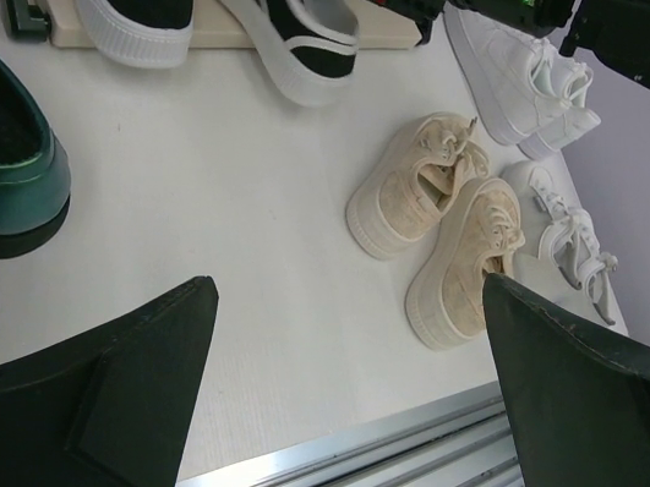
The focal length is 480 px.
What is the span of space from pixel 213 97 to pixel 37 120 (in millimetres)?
211

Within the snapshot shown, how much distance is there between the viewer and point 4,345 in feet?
1.006

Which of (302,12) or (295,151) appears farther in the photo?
(295,151)

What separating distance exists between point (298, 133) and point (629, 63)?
1.012 feet

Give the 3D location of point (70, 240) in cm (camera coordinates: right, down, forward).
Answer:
(-18.1, -0.2, 34.6)

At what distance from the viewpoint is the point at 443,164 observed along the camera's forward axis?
0.490 meters

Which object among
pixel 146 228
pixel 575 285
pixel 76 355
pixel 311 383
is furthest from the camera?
pixel 575 285

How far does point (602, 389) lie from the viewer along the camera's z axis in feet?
0.254

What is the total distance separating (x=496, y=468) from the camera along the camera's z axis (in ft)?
1.646

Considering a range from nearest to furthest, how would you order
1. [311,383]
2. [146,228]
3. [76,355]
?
[76,355] → [146,228] → [311,383]

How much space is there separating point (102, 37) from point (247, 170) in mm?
158

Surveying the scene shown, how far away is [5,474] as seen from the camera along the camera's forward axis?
65 millimetres

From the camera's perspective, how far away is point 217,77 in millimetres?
462

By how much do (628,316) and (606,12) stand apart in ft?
2.330

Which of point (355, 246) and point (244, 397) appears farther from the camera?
point (355, 246)

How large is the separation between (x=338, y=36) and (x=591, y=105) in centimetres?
64.9

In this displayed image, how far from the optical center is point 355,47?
1.422 ft

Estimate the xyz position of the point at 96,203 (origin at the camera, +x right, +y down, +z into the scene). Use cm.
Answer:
(-17.2, -3.0, 36.4)

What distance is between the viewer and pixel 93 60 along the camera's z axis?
1.300 ft

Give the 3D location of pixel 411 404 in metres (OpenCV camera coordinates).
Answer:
(0.085, 0.157, 0.468)

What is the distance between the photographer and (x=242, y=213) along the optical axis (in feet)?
1.412

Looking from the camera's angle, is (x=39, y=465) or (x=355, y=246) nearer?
(x=39, y=465)

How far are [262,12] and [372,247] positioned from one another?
0.795ft
